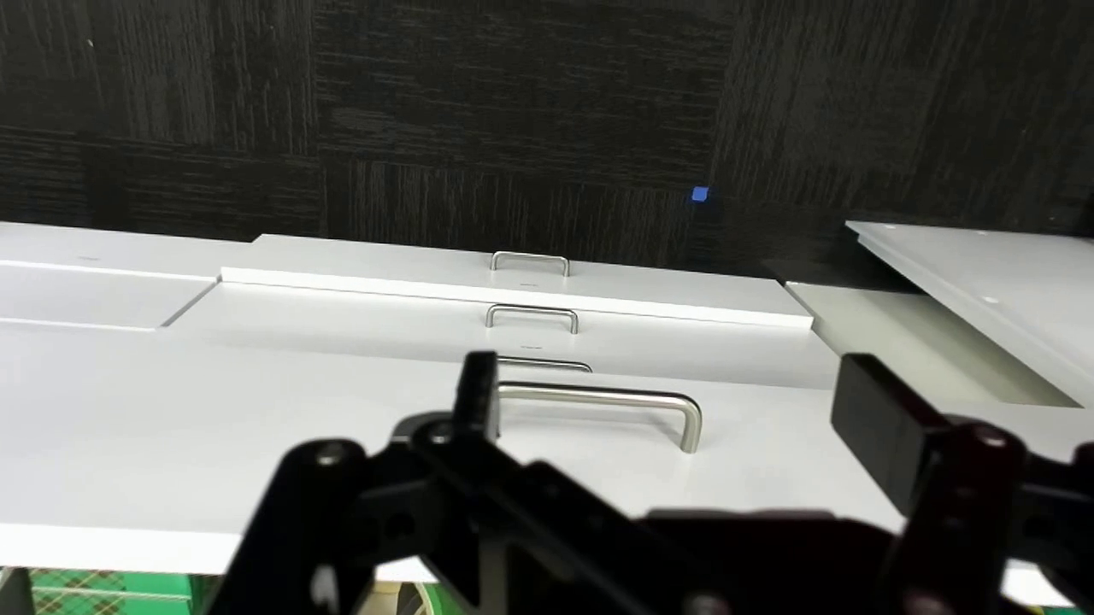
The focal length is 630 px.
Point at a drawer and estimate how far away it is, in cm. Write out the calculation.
Position in the image: (283, 261)
Endpoints: (238, 256), (797, 302)
Size in the image = √((797 - 238)² + (302 - 256)²) = 561 px
Real size ≈ 78.3 cm
Depth = focal length · real size / size in the image = 630 · 78.3 / 561 = 87.9 cm
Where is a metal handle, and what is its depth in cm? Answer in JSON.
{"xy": [496, 308], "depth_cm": 78.0}
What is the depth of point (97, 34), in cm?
91.9
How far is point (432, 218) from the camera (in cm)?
106.5
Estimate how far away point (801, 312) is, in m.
0.871
